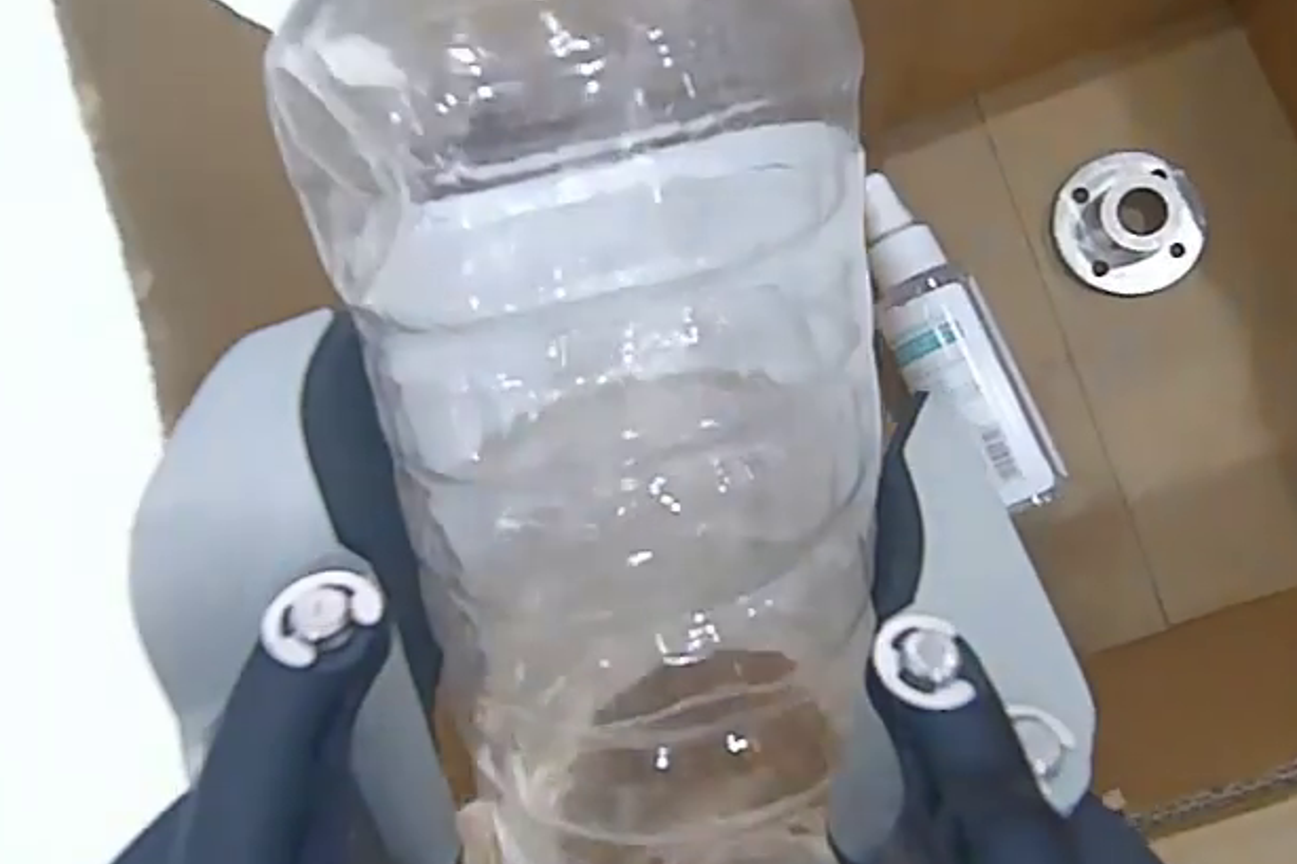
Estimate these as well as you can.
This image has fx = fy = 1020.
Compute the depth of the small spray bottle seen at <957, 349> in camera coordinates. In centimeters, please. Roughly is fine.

It's roughly 38 centimeters from the lens.

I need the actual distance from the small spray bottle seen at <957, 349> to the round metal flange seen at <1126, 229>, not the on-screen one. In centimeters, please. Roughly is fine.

That's roughly 9 centimeters.

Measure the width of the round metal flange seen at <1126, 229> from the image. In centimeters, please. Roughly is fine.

I'd estimate 6 centimeters.

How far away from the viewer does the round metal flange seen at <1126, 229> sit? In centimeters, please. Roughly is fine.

39 centimeters.

